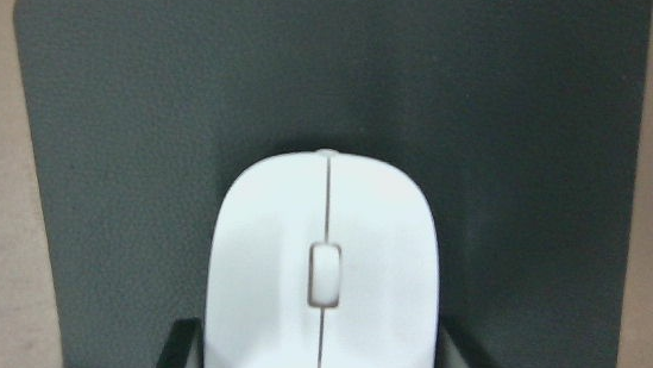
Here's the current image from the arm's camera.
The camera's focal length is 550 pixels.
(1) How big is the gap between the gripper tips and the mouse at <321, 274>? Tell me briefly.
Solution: The gap is 3.7 cm.
